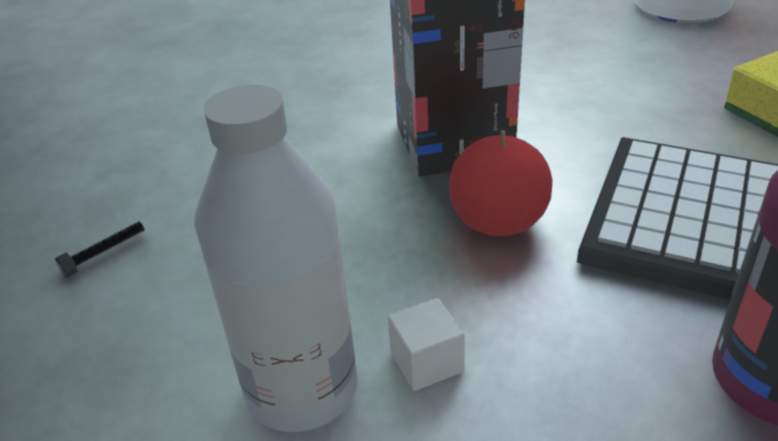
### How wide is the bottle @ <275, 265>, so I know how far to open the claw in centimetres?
Approx. 5.6 centimetres

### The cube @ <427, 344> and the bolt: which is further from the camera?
The bolt

